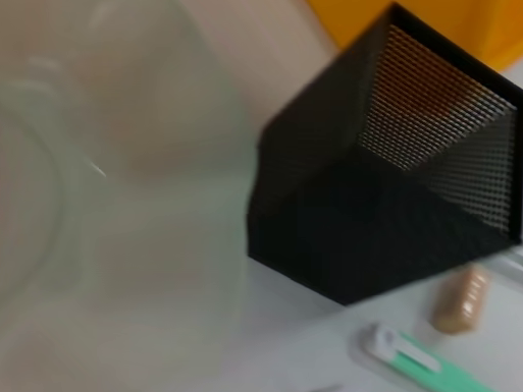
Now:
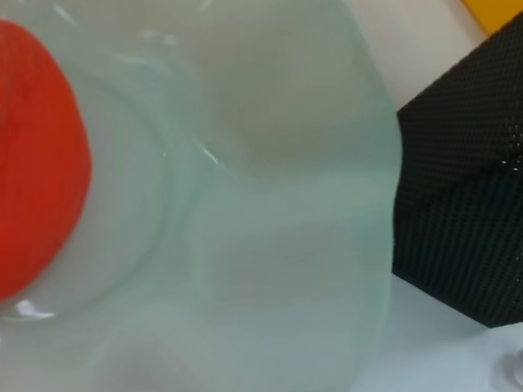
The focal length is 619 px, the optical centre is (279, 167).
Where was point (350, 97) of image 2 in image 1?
[215, 114]
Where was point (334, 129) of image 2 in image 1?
[203, 142]
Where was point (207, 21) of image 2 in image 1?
[89, 47]
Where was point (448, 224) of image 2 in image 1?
[297, 219]
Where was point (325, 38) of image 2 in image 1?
[193, 64]
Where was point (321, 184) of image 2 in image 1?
[191, 190]
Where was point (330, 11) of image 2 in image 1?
[196, 41]
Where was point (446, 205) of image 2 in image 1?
[293, 203]
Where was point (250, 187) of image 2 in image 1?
[131, 194]
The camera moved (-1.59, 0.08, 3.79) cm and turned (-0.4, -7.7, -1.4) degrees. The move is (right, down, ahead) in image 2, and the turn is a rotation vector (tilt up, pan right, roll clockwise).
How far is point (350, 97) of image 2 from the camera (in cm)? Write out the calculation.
Same point in image 1: (215, 114)
Lens distortion: small
Without the rotation = (215, 114) rotated by (0.4, 7.7, 1.4) degrees = (300, 109)
Parallax in x = 300 - 350 = -50 px
Pixels from centre = 300 - 279 = 21 px
Depth = (focal length * move right - pixels from centre * move ahead) / parallax = (619 * (-1.59) - 21 * 3.79) / (-50) = (-984.21 - 79.59) / (-50) = -1063.8 / (-50) = 21.3 cm
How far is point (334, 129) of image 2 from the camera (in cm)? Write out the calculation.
Same point in image 1: (203, 142)
Lens distortion: small
Without the rotation = (203, 142) rotated by (0.4, 7.7, 1.4) degrees = (287, 137)
Parallax in x = 287 - 334 = -47 px
Pixels from centre = 287 - 279 = 8 px
Depth = (focal length * move right - pixels from centre * move ahead) / parallax = (619 * (-1.59) - 8 * 3.79) / (-47) = (-984.21 - 30.32) / (-47) = -1014.53 / (-47) = 21.6 cm
